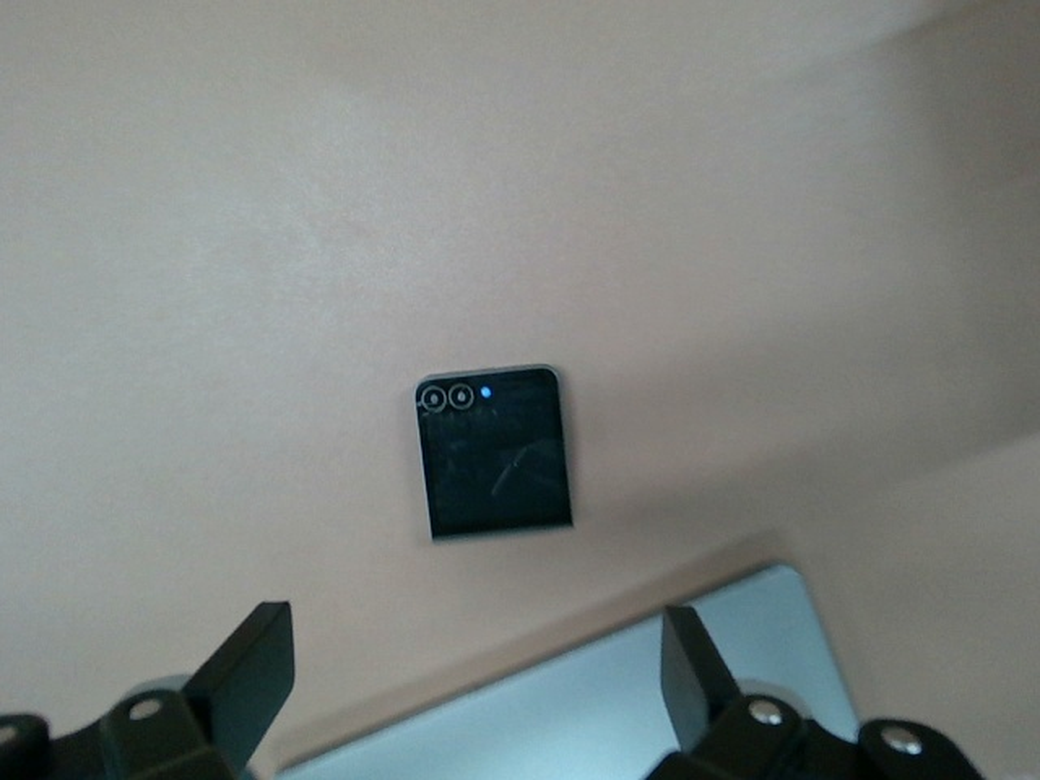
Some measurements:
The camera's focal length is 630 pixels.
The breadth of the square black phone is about 7 centimeters.
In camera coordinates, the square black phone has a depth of 32 centimeters.
